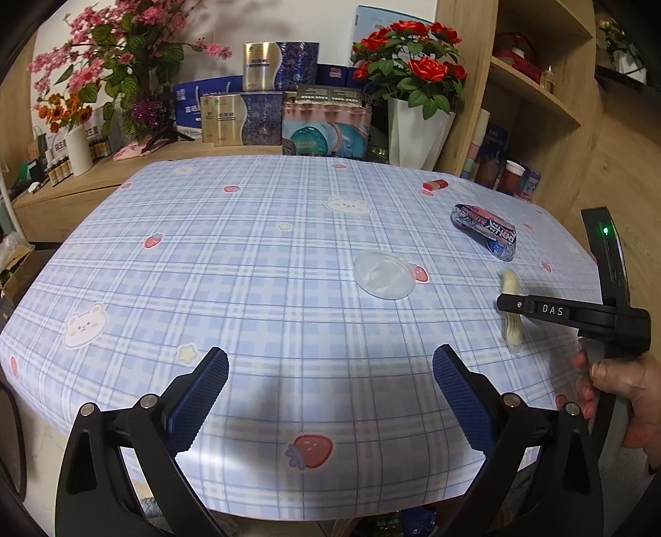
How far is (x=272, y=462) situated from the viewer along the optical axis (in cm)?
12.7

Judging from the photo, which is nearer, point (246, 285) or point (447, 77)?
point (246, 285)

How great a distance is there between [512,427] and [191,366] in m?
0.200

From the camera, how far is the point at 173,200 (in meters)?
0.345

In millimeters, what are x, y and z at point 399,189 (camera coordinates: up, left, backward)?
(159, -133, -444)

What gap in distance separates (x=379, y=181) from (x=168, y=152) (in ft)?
2.206

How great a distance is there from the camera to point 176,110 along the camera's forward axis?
2.102 ft

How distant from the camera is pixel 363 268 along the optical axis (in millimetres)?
267

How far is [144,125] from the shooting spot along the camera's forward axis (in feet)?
2.001

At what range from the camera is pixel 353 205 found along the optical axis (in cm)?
37.0

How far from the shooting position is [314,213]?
342 mm

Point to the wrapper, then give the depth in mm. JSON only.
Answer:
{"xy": [510, 285], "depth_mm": 267}

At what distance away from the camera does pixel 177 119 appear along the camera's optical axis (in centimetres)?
66.3

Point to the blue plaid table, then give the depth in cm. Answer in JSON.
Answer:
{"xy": [248, 256], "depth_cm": 26.5}

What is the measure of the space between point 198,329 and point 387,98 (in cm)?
63.4

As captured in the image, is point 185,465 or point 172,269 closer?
point 185,465

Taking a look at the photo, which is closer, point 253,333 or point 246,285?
point 253,333

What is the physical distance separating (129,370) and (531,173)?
106.0cm

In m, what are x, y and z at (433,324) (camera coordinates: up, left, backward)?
(-0.047, -0.100, -0.224)
